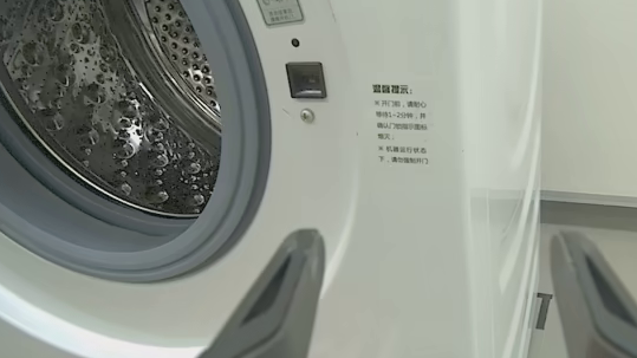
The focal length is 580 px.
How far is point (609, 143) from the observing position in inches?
35.26

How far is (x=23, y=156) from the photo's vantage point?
22.65 inches

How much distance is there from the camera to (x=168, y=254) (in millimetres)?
458

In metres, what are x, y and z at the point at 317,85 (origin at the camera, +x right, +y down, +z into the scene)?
(-0.001, -0.055, 0.350)

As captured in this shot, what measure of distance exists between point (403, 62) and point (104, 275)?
32.6 cm

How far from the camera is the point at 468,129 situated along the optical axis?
1.016 feet

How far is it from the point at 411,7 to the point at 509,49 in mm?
175

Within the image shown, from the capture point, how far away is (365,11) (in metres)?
0.301

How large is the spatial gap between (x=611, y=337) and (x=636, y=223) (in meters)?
1.055

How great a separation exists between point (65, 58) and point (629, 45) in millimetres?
768

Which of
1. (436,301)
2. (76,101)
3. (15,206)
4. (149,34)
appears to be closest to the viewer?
(436,301)

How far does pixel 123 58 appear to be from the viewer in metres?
0.832

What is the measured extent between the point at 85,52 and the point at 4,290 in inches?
13.61

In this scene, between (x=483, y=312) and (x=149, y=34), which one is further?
(x=149, y=34)

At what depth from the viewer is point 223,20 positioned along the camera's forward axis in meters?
0.354

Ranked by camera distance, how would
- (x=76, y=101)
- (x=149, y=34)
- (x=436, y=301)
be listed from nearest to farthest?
(x=436, y=301)
(x=76, y=101)
(x=149, y=34)

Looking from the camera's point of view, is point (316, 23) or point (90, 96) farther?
point (90, 96)

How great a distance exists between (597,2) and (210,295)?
2.311 ft

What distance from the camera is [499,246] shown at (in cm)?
43.0

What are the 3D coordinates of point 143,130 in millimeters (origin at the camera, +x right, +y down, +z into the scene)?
(-225, -62, 805)

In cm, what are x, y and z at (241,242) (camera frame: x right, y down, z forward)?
(-5.6, 4.6, 43.1)

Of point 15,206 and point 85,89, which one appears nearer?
point 15,206

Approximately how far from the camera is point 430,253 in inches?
13.65
